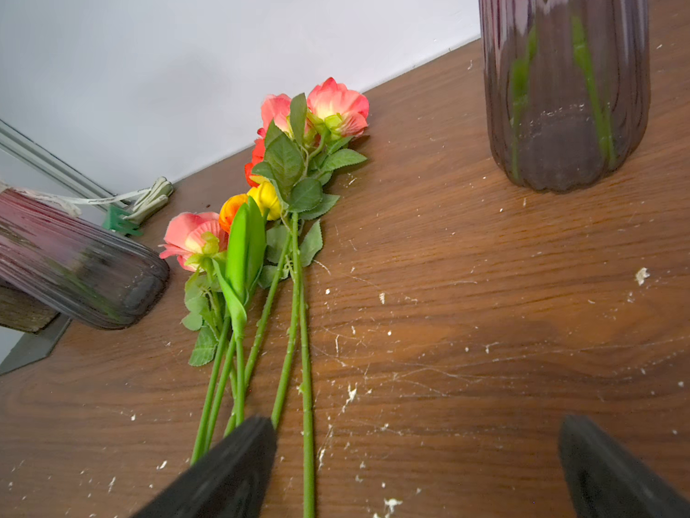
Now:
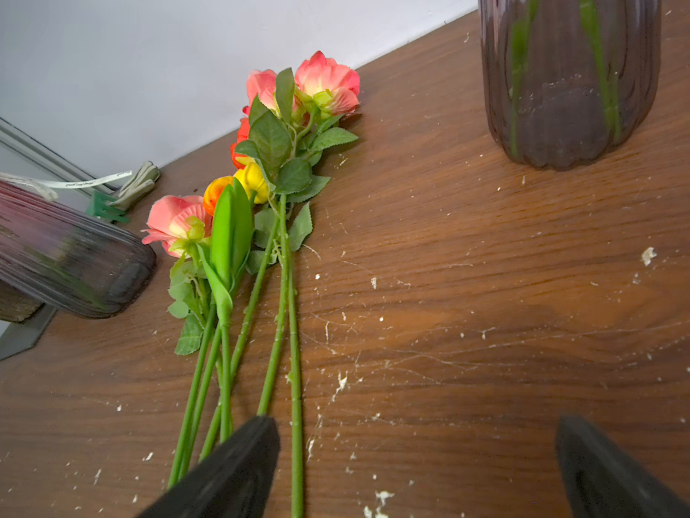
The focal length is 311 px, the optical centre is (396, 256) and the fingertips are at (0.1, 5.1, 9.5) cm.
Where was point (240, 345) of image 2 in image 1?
[252, 357]
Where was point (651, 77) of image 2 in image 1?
[642, 108]
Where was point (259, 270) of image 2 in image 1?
[271, 284]
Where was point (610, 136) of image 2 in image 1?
[605, 163]
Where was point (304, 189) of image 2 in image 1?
[315, 207]
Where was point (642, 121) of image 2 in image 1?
[635, 149]
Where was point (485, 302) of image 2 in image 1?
[488, 318]
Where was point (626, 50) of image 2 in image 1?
[618, 83]
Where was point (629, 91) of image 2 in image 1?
[622, 121]
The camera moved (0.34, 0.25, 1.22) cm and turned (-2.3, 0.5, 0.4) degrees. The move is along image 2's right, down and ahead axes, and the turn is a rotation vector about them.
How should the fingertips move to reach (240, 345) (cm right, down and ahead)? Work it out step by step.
Same point in image 1: (252, 357)
Lens distortion: small
Without the rotation = (252, 357) rotated by (2.3, -0.5, -0.4) degrees = (251, 345)
Parallax in x = 251 − 240 = 11 px
Pixels from centre = 251 − 396 = -145 px
Depth = (focal length × move right − pixels from centre × move ahead) ÷ parallax = (311 × 0.34 − (-145) × 1.22) ÷ 11 = (105.74 − (-176.9)) ÷ 11 = 282.64 ÷ 11 = 25.7 cm
Right of the camera ≈ -13.0 cm
Down from the camera ≈ 6.9 cm
Offset = (right, down, depth) − fingertips = (-13.0, 6.9, 25.7) − (0.1, 5.1, 9.5) = (-13.1, 1.8, 16.2) cm
Between the fingers? no
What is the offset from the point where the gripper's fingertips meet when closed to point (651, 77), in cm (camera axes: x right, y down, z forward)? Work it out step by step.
Same point in image 1: (642, 108)
Lens distortion: small
Without the rotation = (642, 108) rotated by (2.3, -0.5, -0.4) degrees = (641, 92)
Parallax in y = 92 − 77 = 15 px
Pixels from centre = 92 − 256 = -164 px
Depth = (focal length × move down − pixels from centre × move ahead) ÷ parallax = (311 × 0.25 − (-164) × 1.22) ÷ 15 = (77.75 − (-200.08)) ÷ 15 = 277.83 ÷ 15 = 18.5 cm
Right of the camera ≈ 15.2 cm
Down from the camera ≈ -10.0 cm
Offset = (right, down, depth) − fingertips = (15.2, -10.0, 18.5) − (0.1, 5.1, 9.5) = (15.1, -15.1, 9.0) cm
Between the fingers? no
